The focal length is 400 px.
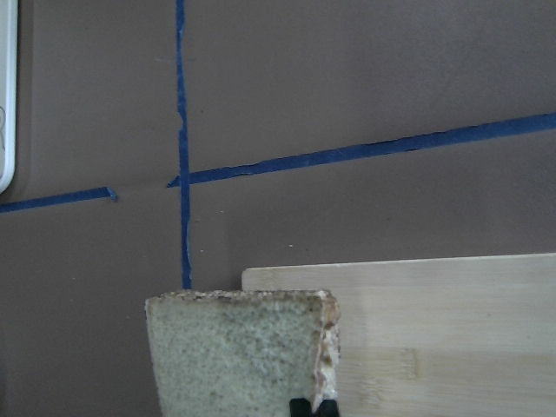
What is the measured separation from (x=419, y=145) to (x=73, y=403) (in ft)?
1.27

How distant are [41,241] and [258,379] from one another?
35.5cm

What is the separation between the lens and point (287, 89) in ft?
1.06

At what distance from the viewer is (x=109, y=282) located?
0.38 metres

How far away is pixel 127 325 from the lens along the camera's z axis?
0.36m

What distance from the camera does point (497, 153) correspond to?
258 mm

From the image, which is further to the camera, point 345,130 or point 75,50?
point 75,50

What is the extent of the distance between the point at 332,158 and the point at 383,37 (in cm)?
9.6

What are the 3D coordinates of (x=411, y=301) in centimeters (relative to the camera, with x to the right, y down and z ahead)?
(8.5, 6.1, 25.7)

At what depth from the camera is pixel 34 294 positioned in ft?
1.38

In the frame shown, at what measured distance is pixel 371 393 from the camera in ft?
0.85

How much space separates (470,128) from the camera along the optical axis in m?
0.27

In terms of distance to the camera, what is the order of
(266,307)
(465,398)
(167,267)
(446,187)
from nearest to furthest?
(266,307) < (465,398) < (446,187) < (167,267)

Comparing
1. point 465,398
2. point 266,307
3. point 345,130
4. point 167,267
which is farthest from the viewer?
point 167,267

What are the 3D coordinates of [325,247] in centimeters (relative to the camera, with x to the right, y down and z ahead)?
(3.4, 3.0, 29.7)

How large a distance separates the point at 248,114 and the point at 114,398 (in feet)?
0.92

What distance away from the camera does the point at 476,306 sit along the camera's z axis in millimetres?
242

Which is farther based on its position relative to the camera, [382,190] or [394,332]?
[382,190]

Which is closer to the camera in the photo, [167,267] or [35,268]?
[167,267]

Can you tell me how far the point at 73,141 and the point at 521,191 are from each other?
406 mm

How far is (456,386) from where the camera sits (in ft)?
0.79

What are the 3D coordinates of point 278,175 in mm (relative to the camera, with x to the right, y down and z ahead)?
(-1, -25, 319)

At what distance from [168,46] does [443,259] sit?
0.995 ft
